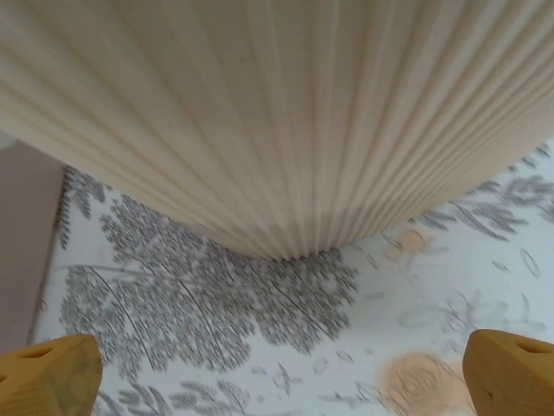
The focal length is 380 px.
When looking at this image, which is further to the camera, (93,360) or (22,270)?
(22,270)

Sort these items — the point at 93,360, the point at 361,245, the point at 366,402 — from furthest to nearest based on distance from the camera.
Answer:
the point at 361,245 > the point at 366,402 > the point at 93,360

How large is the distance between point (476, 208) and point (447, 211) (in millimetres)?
14

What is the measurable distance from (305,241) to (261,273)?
0.168 feet

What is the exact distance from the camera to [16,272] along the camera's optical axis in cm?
18.0

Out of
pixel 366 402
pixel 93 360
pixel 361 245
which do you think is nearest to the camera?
pixel 93 360

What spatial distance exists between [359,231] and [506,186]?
0.090 m

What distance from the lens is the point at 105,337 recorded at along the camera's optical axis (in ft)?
0.628

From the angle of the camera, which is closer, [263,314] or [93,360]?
[93,360]

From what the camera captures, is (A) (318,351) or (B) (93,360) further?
(A) (318,351)

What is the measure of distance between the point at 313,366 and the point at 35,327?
146 mm

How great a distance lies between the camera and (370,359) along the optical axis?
0.174 meters

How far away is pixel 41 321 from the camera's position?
0.646 feet

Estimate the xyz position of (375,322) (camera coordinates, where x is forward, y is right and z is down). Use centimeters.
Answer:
(17.9, 4.7, 5.5)

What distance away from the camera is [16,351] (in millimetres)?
81

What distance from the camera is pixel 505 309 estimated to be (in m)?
0.174

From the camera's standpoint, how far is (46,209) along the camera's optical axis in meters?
0.196

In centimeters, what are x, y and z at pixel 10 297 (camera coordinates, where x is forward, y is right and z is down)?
(17.6, -12.7, 4.3)

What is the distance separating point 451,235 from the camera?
188 mm

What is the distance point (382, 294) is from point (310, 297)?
0.114 feet

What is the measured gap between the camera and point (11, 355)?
0.259 feet

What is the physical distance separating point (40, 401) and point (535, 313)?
19.4cm

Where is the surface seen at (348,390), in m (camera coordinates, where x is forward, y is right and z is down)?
(0.171, 0.033, 0.084)
